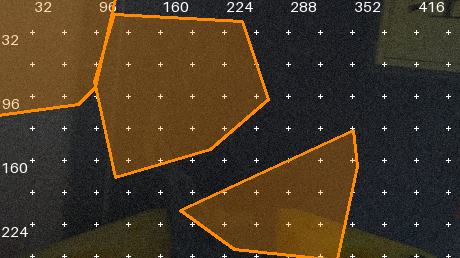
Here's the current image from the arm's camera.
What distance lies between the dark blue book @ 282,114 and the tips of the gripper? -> roughly 3.8cm
